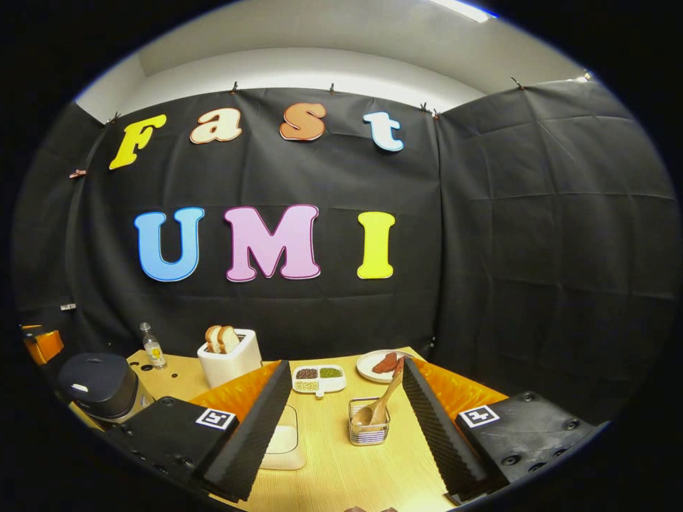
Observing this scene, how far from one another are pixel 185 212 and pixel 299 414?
0.851 m

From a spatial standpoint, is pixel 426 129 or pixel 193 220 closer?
pixel 193 220

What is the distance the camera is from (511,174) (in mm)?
734

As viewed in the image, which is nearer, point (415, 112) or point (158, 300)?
point (158, 300)

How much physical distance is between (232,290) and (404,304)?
727 mm

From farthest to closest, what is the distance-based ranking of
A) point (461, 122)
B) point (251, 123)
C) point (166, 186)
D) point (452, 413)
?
1. point (461, 122)
2. point (251, 123)
3. point (166, 186)
4. point (452, 413)

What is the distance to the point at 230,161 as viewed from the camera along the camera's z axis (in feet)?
2.515

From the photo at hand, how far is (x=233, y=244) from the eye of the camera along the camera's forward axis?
2.535 feet

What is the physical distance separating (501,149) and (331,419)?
4.344ft

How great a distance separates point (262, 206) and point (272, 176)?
14.3cm

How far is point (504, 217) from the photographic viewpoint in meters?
0.771

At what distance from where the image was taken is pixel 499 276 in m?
0.773

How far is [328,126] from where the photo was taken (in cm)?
89.9

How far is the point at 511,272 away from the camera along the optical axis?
28.50 inches

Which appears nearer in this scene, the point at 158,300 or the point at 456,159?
the point at 158,300

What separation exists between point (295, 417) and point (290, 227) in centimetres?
70.8

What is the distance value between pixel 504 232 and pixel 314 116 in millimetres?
1018

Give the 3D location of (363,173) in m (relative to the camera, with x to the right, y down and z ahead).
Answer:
(0.094, -0.413, 0.941)

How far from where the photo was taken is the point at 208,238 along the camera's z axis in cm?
74.7

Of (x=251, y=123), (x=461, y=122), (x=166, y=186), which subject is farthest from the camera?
(x=461, y=122)

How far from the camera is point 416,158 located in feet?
3.440

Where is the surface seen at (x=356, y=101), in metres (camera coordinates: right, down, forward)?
(0.074, -0.943, 0.956)

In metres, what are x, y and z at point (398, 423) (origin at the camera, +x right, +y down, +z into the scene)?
(0.127, 0.428, 0.370)
